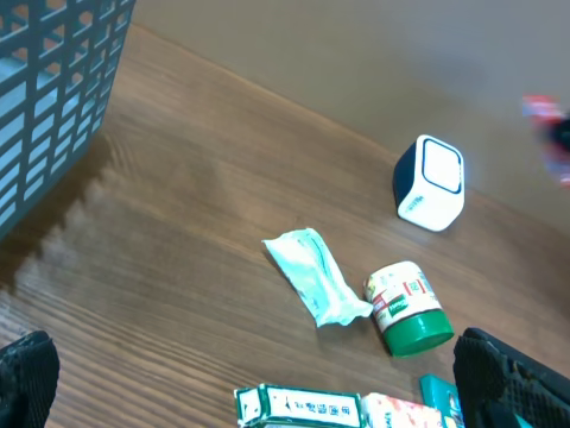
Calculate the distance from the spot at pixel column 400, row 169 to the spot at pixel column 211, row 359. (Unit: m) Roughly is fine.
Answer:
0.45
Calculate the distance from the spot at pixel column 534, row 62 to the spot at pixel column 524, row 76. (Unit: m) Roughly is fine.
Answer:
0.02
Calculate the distance from the spot at pixel column 561, row 186 to the spot at pixel column 225, row 35. (Unit: m) Roughly is fine.
Answer:
0.67
